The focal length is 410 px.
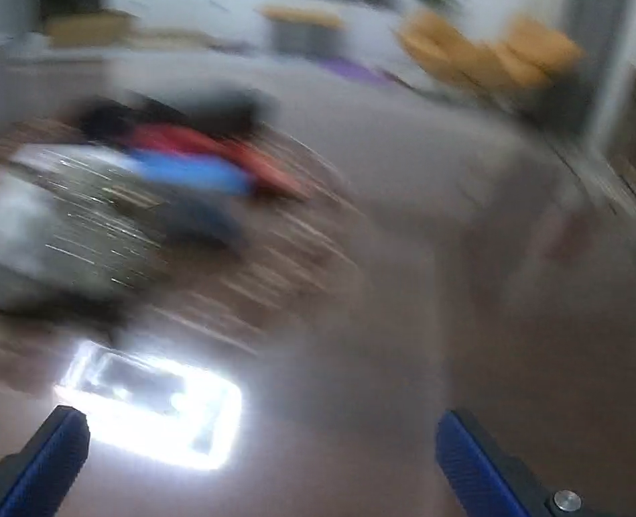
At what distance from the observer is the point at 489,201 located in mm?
350

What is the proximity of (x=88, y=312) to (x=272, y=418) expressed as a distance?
0.109 m

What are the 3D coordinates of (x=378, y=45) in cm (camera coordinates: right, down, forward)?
(43.6, -140.5, 246.3)

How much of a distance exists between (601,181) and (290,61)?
226.6 centimetres

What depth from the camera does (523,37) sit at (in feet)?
6.068

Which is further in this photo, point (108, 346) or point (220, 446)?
point (108, 346)

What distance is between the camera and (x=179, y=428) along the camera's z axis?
0.155m

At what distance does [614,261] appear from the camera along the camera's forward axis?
0.332 metres

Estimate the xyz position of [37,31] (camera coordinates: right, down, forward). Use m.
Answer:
(-2.305, -2.055, 2.571)

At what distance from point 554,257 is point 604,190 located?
10.39 inches

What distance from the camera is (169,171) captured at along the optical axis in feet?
0.714

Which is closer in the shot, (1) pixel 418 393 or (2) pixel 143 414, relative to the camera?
(2) pixel 143 414

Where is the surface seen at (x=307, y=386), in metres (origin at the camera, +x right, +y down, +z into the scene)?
(-0.004, 0.058, 0.183)

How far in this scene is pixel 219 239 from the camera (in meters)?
0.225

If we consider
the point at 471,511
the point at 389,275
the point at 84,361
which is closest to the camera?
the point at 471,511

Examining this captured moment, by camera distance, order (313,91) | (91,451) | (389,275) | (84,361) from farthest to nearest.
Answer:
(313,91) → (389,275) → (84,361) → (91,451)

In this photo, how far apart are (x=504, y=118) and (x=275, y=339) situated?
2.414m

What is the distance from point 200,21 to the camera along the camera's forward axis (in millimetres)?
2487

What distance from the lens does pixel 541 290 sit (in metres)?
0.271

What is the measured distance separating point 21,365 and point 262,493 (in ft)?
0.425

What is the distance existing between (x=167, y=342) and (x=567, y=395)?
22.7cm

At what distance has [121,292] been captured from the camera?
194 millimetres

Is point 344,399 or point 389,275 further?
point 389,275
